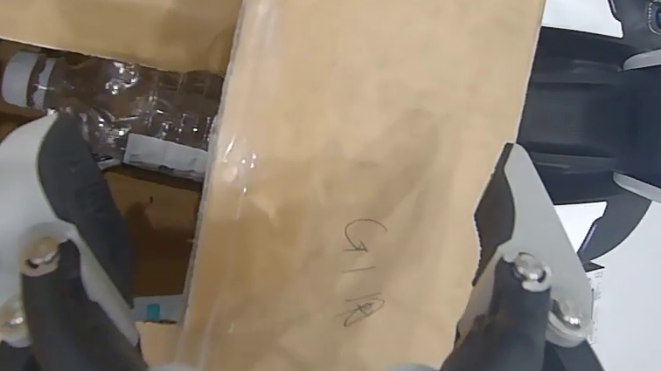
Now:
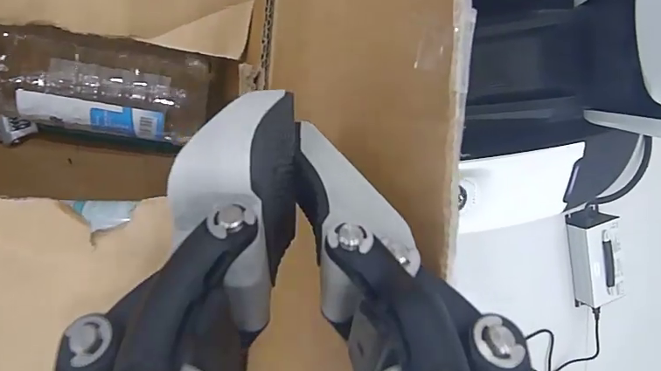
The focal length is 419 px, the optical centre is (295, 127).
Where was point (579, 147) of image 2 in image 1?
[601, 206]
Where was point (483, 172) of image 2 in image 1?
hidden
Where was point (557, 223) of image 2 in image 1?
hidden
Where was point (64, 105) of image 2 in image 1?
[175, 149]
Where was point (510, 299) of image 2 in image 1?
hidden
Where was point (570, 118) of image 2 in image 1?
[600, 178]
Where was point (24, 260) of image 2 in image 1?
out of view
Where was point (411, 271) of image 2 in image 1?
on the gripper
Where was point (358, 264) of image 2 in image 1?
on the gripper
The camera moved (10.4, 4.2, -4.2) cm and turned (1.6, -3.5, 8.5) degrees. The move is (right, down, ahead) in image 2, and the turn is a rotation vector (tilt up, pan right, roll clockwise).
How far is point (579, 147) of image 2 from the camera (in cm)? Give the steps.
Same point in image 1: (601, 206)
Lens distortion: too large to triangulate
Depth ~ 76.0 cm
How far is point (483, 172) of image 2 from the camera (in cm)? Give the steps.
Same point in image 1: hidden, so can't triangulate
Depth ~ 70.5 cm
